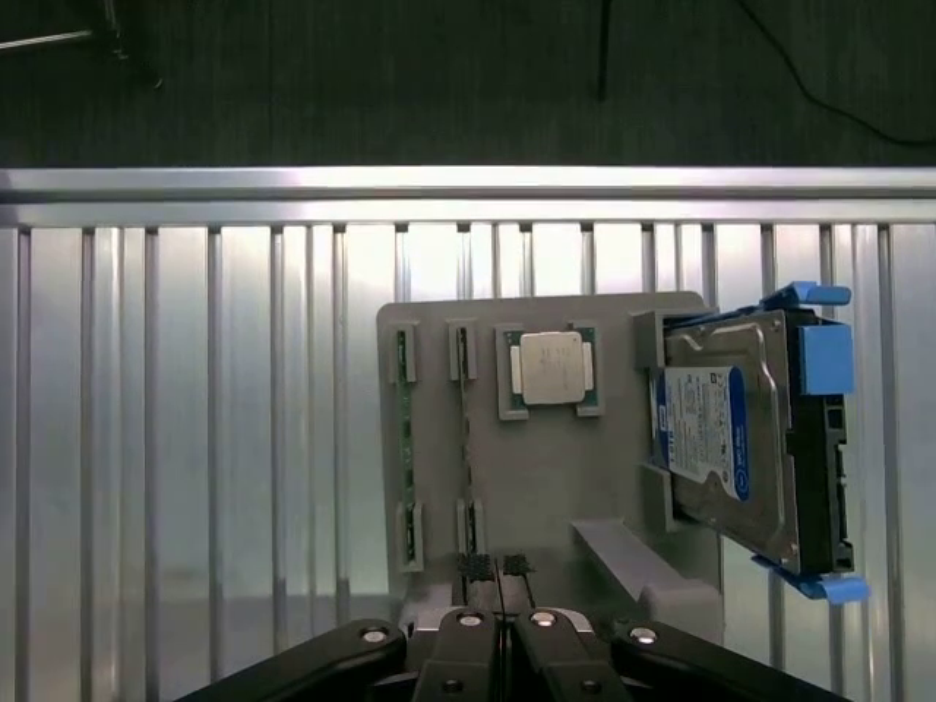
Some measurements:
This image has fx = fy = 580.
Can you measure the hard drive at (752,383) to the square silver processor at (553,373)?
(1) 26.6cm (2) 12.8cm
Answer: 2
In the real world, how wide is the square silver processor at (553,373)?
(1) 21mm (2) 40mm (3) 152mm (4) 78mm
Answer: 2
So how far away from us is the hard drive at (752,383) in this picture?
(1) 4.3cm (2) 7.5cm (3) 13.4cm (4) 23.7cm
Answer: 4
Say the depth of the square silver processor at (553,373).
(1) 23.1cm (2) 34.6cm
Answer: 2
